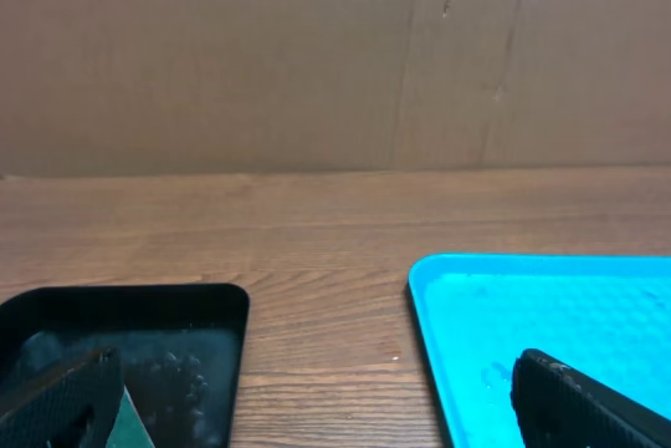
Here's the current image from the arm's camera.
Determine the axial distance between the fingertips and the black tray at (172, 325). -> 18.8 centimetres more.
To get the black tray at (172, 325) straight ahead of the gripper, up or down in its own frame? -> It's down in the gripper's frame.
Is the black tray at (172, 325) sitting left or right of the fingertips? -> Should be left.
